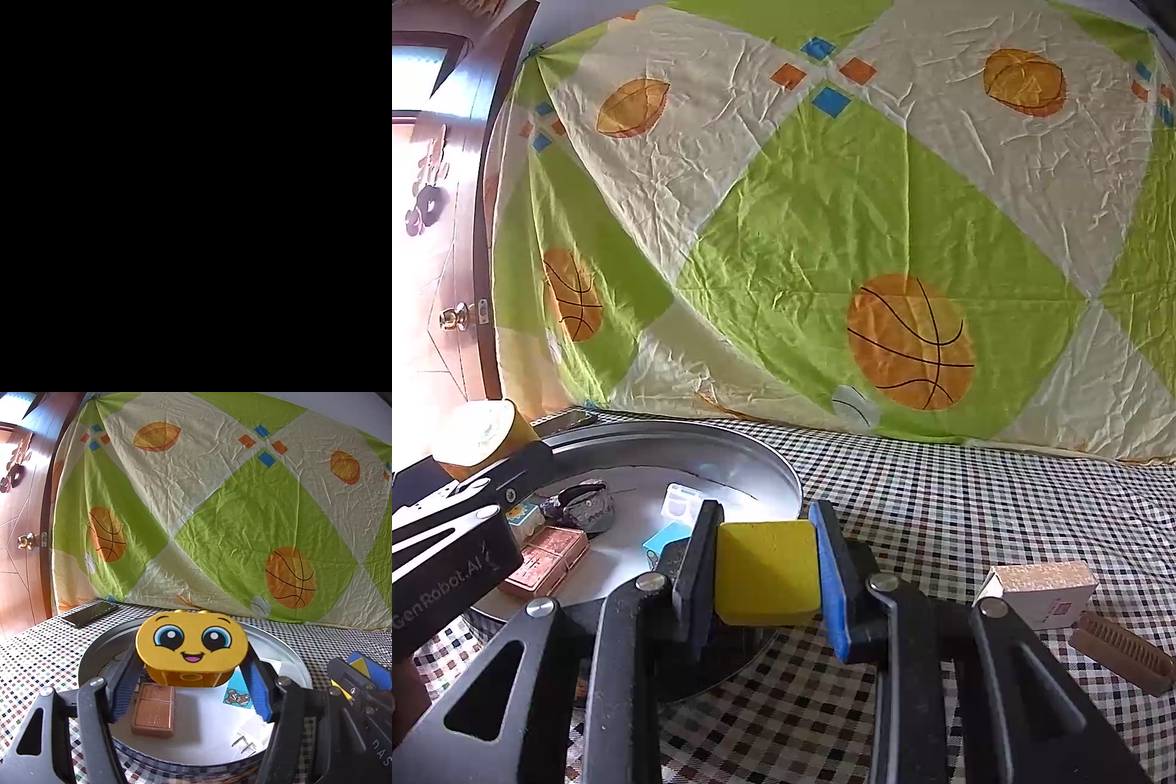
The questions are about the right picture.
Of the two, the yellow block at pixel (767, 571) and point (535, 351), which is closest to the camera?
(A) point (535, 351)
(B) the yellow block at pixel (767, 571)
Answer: B
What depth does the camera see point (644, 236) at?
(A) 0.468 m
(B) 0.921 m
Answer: A
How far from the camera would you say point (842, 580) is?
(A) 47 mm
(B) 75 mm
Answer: B
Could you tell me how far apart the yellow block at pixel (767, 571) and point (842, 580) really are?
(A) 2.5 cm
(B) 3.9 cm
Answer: A
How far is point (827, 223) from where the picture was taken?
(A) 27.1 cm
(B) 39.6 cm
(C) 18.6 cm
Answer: B
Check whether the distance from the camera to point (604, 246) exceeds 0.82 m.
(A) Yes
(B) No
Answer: B
